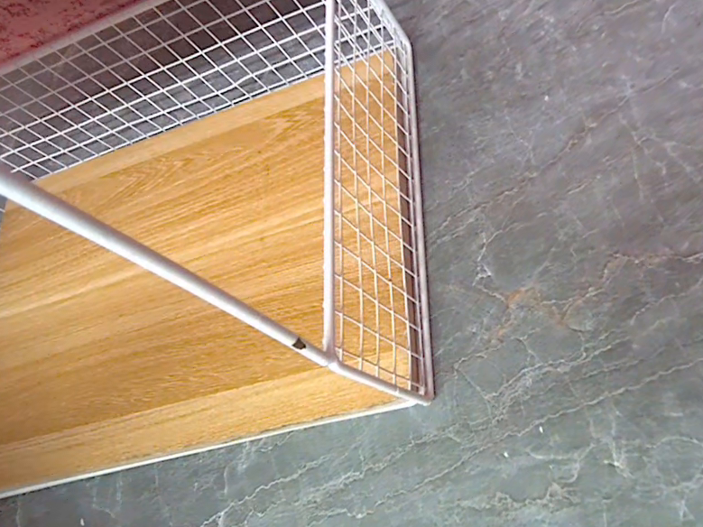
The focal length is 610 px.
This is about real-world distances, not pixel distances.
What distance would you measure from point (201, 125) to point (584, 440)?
0.290 meters

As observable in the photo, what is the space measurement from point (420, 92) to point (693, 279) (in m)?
0.182

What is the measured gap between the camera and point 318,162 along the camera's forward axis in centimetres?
35.1

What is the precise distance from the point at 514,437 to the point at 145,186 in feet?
0.895

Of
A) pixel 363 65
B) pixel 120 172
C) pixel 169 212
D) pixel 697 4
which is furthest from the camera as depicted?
pixel 120 172

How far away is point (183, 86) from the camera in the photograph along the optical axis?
425mm

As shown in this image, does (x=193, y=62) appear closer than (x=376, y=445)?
No

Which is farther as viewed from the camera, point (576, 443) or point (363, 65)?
point (363, 65)

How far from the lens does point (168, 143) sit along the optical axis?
16.53 inches

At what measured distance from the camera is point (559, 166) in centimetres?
28.4

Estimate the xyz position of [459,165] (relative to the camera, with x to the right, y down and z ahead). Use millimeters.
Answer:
(58, -48, 315)

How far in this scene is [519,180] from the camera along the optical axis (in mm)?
293

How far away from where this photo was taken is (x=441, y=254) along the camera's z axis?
30.3 centimetres

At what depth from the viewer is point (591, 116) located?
283 millimetres

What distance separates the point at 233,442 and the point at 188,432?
0.84 inches

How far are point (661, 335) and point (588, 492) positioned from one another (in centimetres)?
6.8

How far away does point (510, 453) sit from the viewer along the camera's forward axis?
0.822ft

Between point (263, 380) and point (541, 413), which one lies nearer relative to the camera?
point (541, 413)

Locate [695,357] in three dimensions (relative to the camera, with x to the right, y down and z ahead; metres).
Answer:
(0.139, 0.036, 0.221)

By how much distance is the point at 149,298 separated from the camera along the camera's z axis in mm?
378

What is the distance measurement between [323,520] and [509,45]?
245mm

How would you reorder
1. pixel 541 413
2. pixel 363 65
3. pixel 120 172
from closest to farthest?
pixel 541 413 → pixel 363 65 → pixel 120 172

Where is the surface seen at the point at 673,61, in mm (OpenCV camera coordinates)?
(156, -93, 269)
